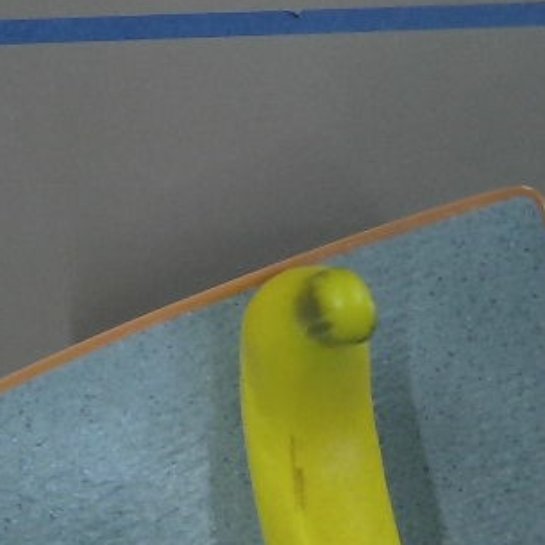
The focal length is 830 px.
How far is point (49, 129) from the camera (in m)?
0.32
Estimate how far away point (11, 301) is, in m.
0.31
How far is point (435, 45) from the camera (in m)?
0.34
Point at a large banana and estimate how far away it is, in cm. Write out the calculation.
Position in the image: (333, 542)
Opposite edges: (252, 474), (379, 454)
Size in the image = √((379 - 252)² + (474 - 454)²) = 129 px
Actual size ≈ 3.6 cm
Distance from the camera = focal length · actual size / size in the image = 830 · 3.6 / 129 = 23.2 cm
